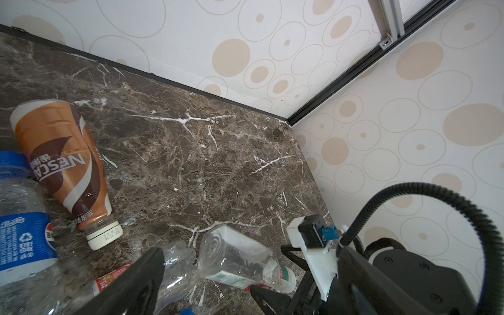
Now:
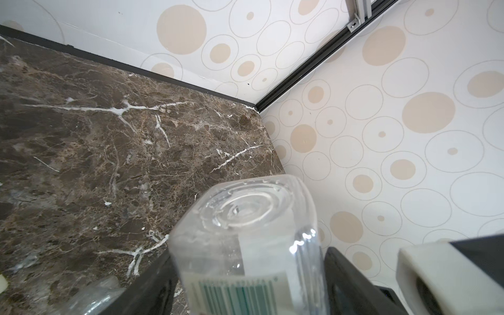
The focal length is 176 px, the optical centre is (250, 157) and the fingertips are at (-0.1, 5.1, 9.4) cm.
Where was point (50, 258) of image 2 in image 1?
[142, 222]
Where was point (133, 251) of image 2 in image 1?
[192, 229]
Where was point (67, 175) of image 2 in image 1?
[152, 165]
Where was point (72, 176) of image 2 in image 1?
[154, 166]
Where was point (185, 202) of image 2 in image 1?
[229, 197]
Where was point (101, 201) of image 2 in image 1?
[172, 187]
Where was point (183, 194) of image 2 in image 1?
[228, 190]
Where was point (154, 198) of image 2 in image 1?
[206, 190]
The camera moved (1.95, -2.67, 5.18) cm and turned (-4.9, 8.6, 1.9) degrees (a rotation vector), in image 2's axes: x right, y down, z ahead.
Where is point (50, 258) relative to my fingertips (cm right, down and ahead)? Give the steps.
In image 1: (142, 222)
Lens distortion: small
With the camera's turn undone = (142, 222) rotated by (4.9, -8.6, -1.9) degrees = (108, 216)
Disparity in x = 108 − 50 = 58 px
Pixels from centre = 108 − 250 = -142 px
Depth = (focal length × move right − pixels from centre × move ahead) ÷ disparity = (176 × 1.95 − (-142) × 5.18) ÷ 58 = (343.2 − (-735.56)) ÷ 58 = 1078.76 ÷ 58 = 18.6 cm
Right of the camera ≈ -21.2 cm
Down from the camera ≈ 10.0 cm
Offset = (right, down, depth) − fingertips = (-21.2, 10.0, 18.6) − (-0.1, 5.1, 9.4) = (-21.1, 4.9, 9.2) cm
Would closing now pinch that exact spot? no
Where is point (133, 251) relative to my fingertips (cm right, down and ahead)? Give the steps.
In image 1: (192, 229)
Lens distortion: small
With the camera's turn undone = (192, 229) rotated by (4.9, -8.6, -1.9) degrees = (166, 218)
Disparity in x = 166 − 133 = 33 px
Pixels from centre = 166 − 250 = -84 px
Depth = (focal length × move right − pixels from centre × move ahead) ÷ disparity = (176 × 1.95 − (-84) × 5.18) ÷ 33 = (343.2 − (-435.12)) ÷ 33 = 778.32 ÷ 33 = 23.6 cm
Right of the camera ≈ -15.6 cm
Down from the camera ≈ 11.8 cm
Offset = (right, down, depth) − fingertips = (-15.6, 11.8, 23.6) − (-0.1, 5.1, 9.4) = (-15.5, 6.7, 14.2) cm
Would closing now pinch that exact spot? no
